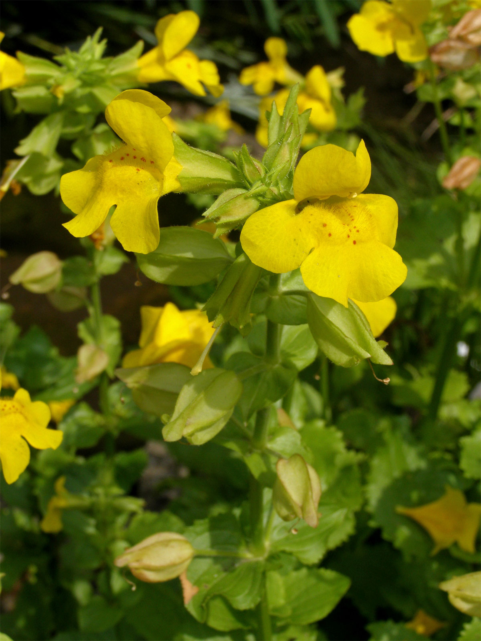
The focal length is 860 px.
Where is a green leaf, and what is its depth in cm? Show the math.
Pixel: (184, 257)
Endpoints: (138, 262), (228, 252)
Apparent size = √((228 - 138)² + (262 - 252)²) = 91 px
Real size ≈ 1.8 cm
Depth = focal length × real size / apparent size = 860 × 1.8 / 91 = 17.0 cm
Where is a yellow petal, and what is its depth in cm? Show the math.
Pixel: (353, 271)
Endpoints: (301, 271), (406, 271)
Apparent size = 406 - 301 = 105 px
Real size ≈ 1.8 cm
Depth = focal length × real size / apparent size = 860 × 1.8 / 105 = 14.7 cm
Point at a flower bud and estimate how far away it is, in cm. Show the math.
Pixel: (204, 406)
Endpoints: (174, 440), (233, 372)
Apparent size = √((233 - 174)² + (440 - 372)²) = 90 px
Real size ≈ 1.7 cm
Depth = focal length × real size / apparent size = 860 × 1.7 / 90 = 16.2 cm
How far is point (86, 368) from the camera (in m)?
0.233
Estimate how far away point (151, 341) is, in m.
0.207
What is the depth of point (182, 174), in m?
0.157
